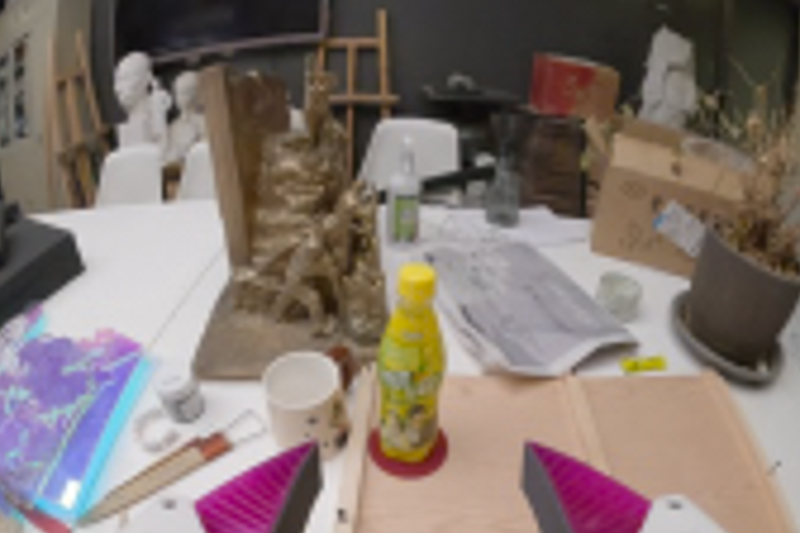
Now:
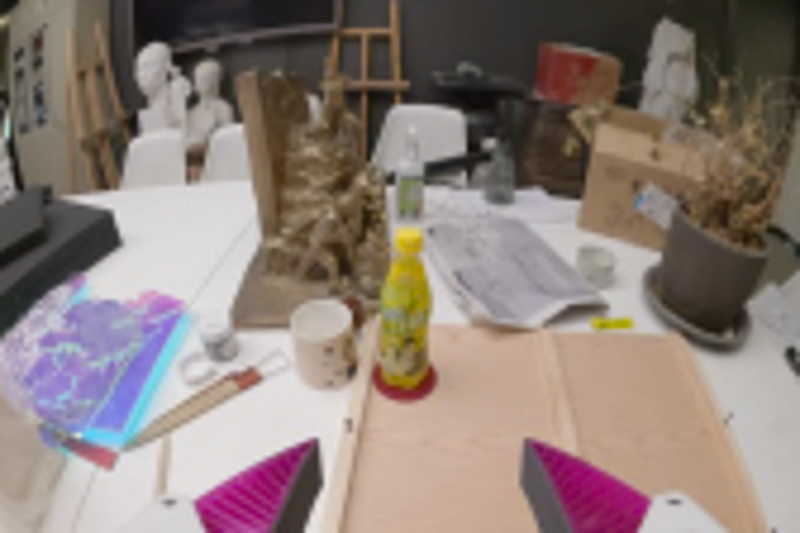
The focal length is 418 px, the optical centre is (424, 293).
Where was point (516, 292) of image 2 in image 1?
[534, 331]
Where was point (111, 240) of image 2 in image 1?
[73, 266]
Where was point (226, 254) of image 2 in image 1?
[194, 285]
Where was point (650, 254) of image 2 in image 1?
[672, 279]
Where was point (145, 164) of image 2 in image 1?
[120, 180]
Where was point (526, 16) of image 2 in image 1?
[519, 27]
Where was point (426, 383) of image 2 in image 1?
[435, 453]
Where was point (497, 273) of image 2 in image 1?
[509, 307]
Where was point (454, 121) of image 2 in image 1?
[446, 135]
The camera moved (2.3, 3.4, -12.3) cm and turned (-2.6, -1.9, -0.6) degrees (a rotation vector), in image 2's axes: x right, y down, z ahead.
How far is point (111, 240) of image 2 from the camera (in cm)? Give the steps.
Match in image 1: (73, 266)
Lens distortion: too large to triangulate
Depth by eye ≈ 82.3 cm
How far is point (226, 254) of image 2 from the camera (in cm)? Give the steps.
Match in image 1: (194, 285)
Lens distortion: too large to triangulate
Depth by eye ≈ 84.0 cm
